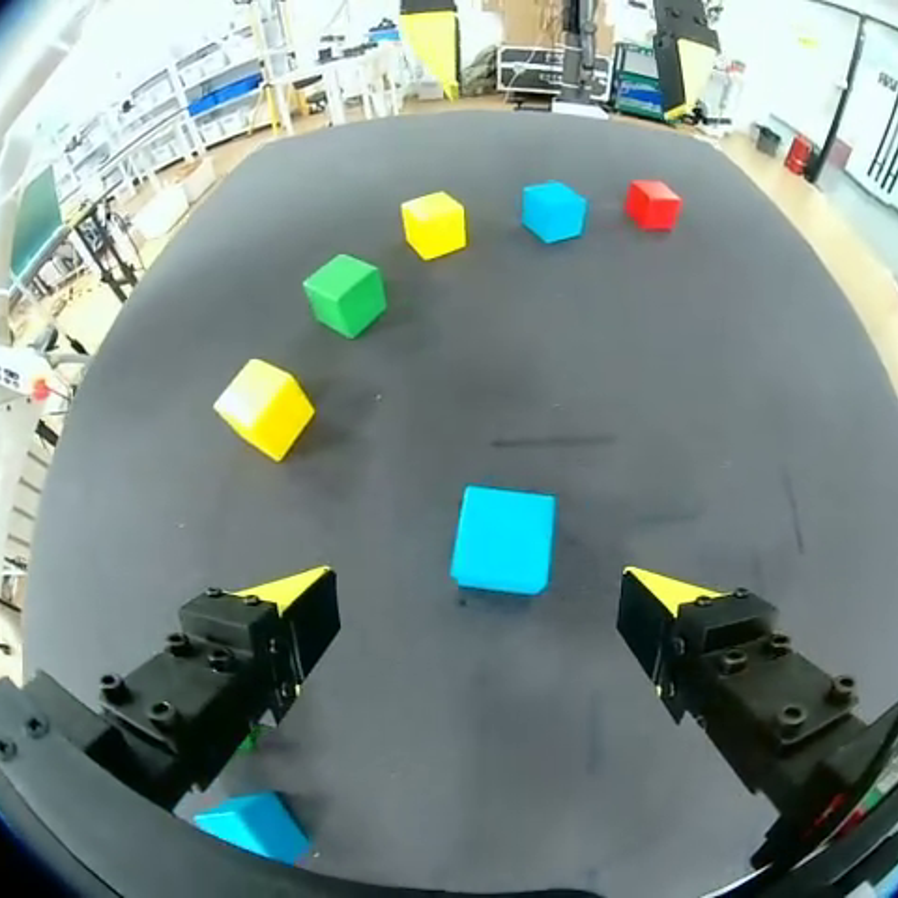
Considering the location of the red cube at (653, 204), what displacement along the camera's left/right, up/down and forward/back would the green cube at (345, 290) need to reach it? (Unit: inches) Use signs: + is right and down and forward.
7.5, -3.8, 2.4
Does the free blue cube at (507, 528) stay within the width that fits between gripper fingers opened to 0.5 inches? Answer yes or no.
no
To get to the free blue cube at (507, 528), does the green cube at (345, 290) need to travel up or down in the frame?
down
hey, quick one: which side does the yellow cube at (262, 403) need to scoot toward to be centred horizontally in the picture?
right
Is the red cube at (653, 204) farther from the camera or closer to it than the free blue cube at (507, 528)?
farther
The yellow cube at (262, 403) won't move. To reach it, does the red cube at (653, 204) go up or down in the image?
down
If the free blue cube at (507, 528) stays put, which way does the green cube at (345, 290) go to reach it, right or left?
right
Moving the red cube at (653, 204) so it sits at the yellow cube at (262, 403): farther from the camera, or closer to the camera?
closer
